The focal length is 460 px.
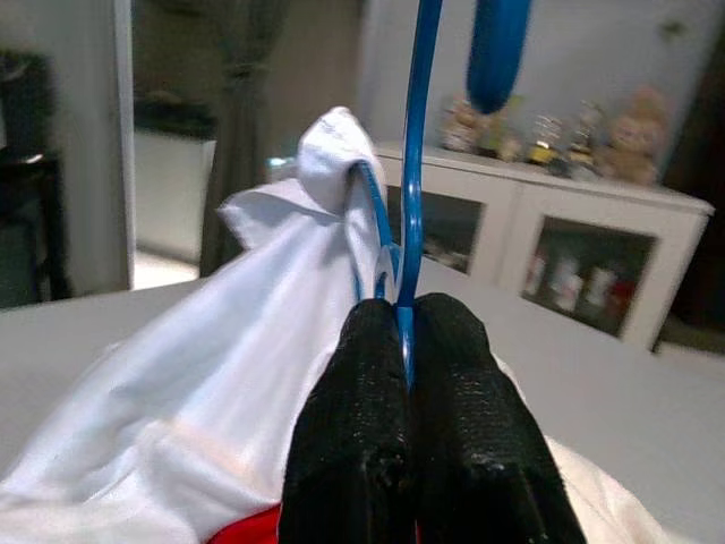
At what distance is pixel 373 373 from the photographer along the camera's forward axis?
68 millimetres

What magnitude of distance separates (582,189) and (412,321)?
1038mm

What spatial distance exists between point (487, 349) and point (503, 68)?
0.045 meters

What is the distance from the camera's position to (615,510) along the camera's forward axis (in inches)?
13.59

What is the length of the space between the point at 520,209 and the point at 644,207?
0.824 ft

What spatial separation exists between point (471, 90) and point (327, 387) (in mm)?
51

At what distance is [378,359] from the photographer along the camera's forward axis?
71 mm

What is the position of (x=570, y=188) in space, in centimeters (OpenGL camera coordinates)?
(45.8, 17.6, -100.2)

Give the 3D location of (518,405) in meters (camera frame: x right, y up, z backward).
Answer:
(0.022, -0.019, -0.065)

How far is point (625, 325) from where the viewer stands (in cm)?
106.0

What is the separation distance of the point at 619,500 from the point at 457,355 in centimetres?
37.2

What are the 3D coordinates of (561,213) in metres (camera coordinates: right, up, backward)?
(0.447, 0.124, -1.023)

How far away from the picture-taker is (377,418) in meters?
0.060

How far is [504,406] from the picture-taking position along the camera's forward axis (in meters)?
0.063

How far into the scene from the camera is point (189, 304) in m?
0.255

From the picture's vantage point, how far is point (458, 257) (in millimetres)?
1134

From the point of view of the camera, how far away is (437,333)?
80 millimetres
